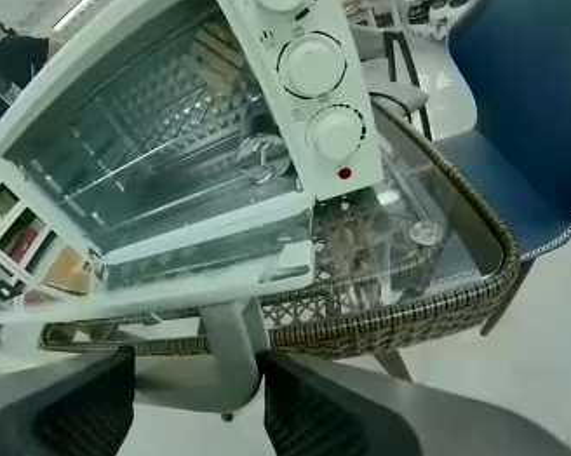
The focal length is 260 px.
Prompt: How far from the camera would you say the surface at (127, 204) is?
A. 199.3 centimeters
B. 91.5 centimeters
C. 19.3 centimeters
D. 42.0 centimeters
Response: D

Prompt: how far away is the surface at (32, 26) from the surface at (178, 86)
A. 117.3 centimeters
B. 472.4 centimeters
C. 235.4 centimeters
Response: B

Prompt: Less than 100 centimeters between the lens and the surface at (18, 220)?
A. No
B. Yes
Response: A

